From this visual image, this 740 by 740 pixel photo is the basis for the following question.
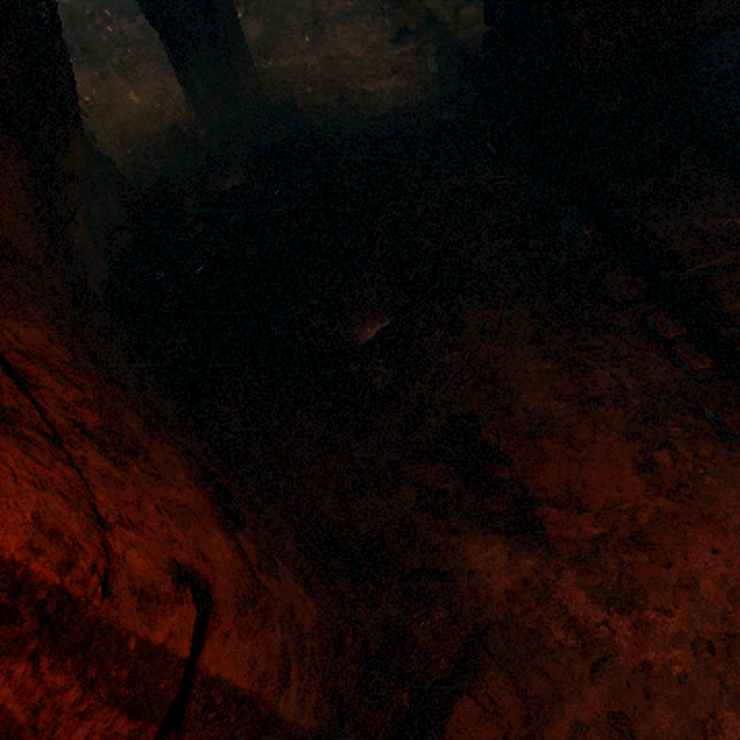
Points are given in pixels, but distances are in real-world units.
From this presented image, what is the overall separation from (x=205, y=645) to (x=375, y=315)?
1.74 m

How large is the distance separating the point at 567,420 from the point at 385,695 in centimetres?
114

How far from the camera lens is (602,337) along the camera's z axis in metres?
2.82

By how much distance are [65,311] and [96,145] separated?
328 centimetres

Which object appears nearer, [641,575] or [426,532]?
[641,575]

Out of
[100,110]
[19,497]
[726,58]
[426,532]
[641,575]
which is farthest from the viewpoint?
[100,110]

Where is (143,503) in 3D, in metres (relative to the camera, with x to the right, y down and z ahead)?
(-0.50, 0.28, 1.51)

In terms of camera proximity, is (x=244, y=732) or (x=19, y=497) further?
(x=244, y=732)

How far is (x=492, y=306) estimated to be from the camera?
2.97m

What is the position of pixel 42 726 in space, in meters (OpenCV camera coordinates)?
(-0.51, 0.55, 1.11)

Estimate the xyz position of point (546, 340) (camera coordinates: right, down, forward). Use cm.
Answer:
(76, -15, 283)

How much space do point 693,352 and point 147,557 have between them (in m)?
2.15

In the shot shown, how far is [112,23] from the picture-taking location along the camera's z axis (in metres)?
6.56

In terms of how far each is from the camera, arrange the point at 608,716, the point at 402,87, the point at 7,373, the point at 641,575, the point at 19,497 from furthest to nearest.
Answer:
the point at 402,87 > the point at 641,575 > the point at 608,716 > the point at 7,373 > the point at 19,497

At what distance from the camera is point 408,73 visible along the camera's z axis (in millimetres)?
4689

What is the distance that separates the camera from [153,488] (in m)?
1.58

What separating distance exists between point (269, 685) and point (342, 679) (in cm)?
34

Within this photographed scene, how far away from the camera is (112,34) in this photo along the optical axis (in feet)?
21.0

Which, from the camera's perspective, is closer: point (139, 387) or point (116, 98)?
point (139, 387)

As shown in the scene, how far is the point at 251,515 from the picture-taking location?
188cm

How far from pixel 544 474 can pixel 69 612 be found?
1.69 metres

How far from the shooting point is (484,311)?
2965 mm

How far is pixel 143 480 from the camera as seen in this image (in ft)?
5.16
